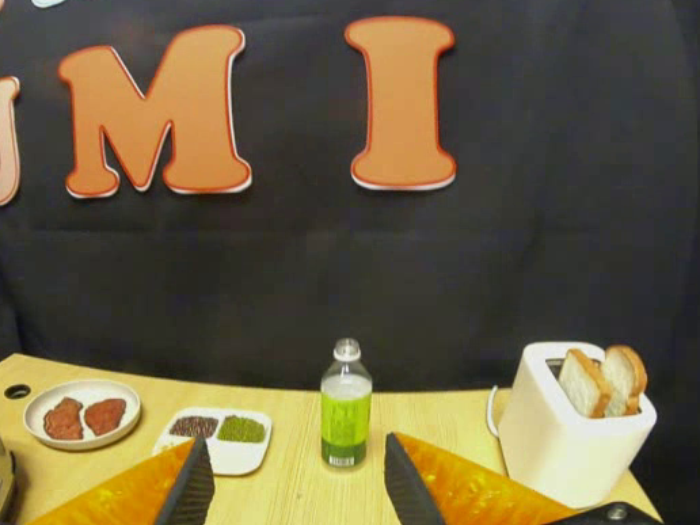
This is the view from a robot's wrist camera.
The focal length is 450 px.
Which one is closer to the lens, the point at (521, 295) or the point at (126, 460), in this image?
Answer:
point at (126, 460)
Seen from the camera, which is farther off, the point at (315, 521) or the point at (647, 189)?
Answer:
point at (647, 189)
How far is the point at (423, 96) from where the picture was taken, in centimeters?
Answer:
63.0
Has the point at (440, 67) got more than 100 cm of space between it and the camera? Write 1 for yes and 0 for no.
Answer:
0
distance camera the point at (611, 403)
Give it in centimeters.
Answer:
40.4
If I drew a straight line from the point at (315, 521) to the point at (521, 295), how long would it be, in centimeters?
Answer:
51.1
